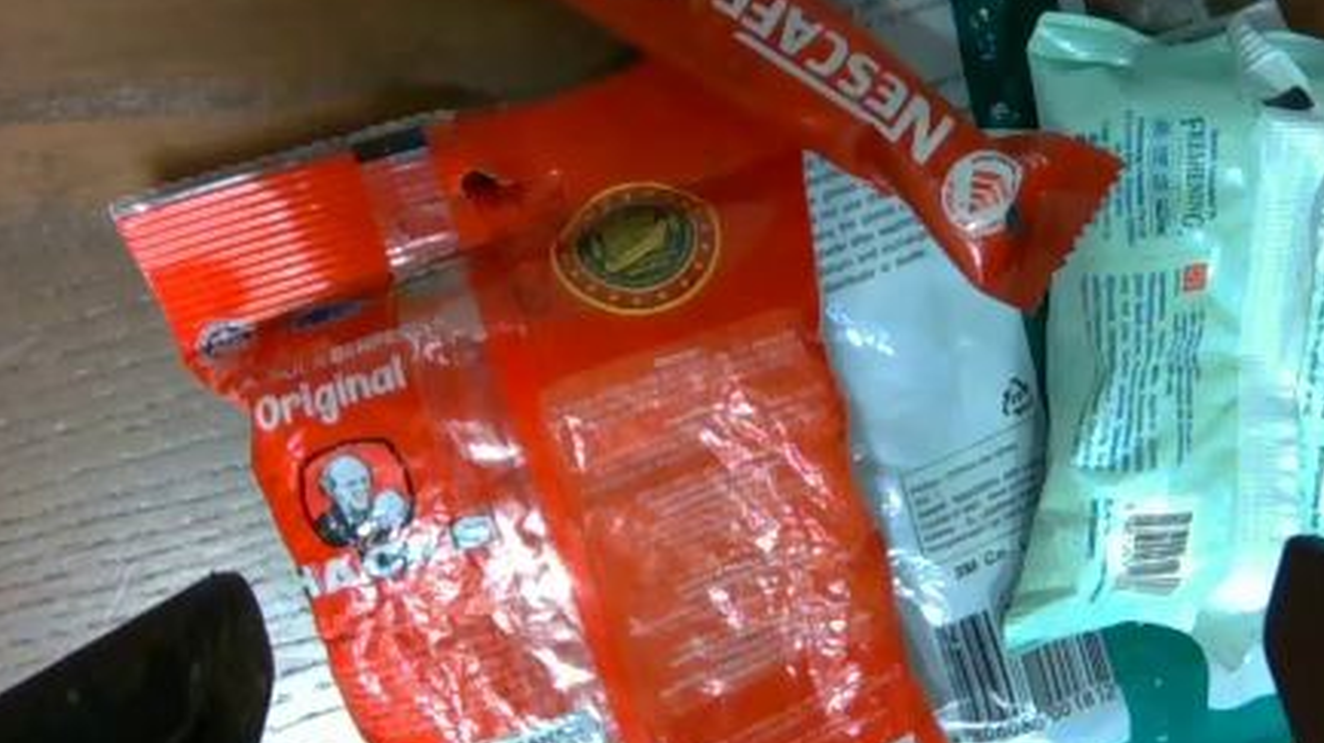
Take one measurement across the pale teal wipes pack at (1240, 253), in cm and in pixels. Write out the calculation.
True size ~ 13.3 cm
Opposite edges: (1223, 668), (1250, 26)
Size in pixels = sqrt((1250 - 1223)**2 + (668 - 26)**2) = 643 px
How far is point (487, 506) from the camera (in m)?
0.162
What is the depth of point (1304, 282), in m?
0.184
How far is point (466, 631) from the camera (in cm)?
16.3
